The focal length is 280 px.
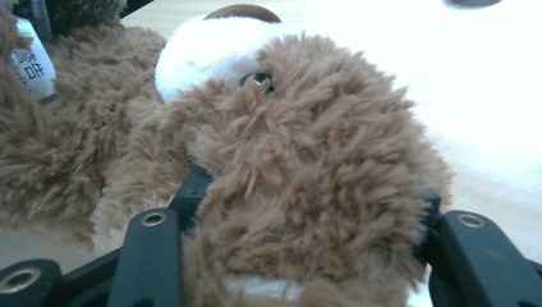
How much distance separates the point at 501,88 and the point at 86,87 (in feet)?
0.811

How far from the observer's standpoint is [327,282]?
0.066m

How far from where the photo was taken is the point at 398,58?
0.790ft

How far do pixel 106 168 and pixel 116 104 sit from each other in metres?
0.026

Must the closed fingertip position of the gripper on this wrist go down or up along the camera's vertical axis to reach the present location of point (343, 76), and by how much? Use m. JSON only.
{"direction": "up", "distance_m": 0.026}

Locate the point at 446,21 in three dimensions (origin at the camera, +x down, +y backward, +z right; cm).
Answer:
(-12.6, -26.3, 16.8)

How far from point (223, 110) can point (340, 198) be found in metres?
0.038

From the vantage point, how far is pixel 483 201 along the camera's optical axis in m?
0.144

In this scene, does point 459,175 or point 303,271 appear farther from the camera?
point 459,175

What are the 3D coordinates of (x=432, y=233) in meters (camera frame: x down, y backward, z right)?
(0.021, -0.071, 0.042)

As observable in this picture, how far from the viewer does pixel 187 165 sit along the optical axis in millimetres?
85

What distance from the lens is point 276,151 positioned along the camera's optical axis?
69mm

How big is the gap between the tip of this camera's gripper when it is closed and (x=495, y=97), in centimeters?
16.5

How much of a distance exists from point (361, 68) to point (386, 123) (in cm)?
1.6

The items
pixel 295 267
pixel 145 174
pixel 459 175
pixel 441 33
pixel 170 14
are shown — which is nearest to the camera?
pixel 295 267

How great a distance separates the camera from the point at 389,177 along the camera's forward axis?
0.068 m

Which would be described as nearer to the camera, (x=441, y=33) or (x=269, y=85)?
(x=269, y=85)

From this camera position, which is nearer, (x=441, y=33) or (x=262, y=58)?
(x=262, y=58)

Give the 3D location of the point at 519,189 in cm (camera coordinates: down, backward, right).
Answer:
(1.9, -14.3, 12.9)

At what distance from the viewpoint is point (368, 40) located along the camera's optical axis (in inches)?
10.68

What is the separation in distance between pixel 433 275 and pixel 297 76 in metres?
0.064

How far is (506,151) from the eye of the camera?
0.158 metres

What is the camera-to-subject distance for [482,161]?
15.9 cm

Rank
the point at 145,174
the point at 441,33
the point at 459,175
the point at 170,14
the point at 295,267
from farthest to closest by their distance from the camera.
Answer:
the point at 170,14 > the point at 441,33 > the point at 459,175 > the point at 145,174 > the point at 295,267

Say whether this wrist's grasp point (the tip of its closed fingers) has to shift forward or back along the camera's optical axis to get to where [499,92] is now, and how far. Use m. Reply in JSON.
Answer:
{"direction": "forward", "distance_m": 0.075}

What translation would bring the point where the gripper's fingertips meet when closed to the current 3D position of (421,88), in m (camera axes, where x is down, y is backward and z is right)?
(-0.055, -0.096, 0.105)

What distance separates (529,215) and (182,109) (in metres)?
0.166
